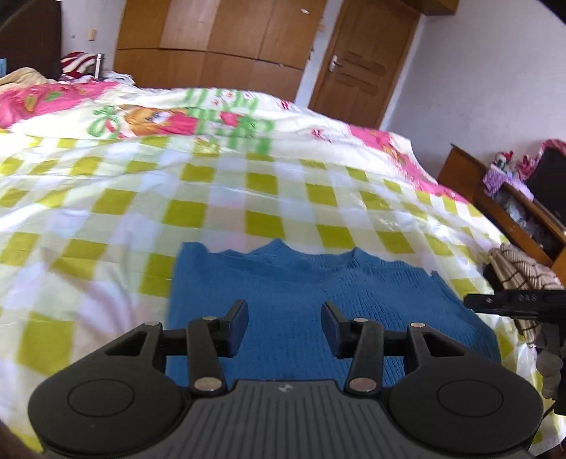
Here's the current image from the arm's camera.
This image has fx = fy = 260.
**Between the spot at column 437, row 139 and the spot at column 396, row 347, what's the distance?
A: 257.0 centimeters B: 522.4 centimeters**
A

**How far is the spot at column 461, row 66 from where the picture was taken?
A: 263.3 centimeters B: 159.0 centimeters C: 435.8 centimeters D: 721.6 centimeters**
B

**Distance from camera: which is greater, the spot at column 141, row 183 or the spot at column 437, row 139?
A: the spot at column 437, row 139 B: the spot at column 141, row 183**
A

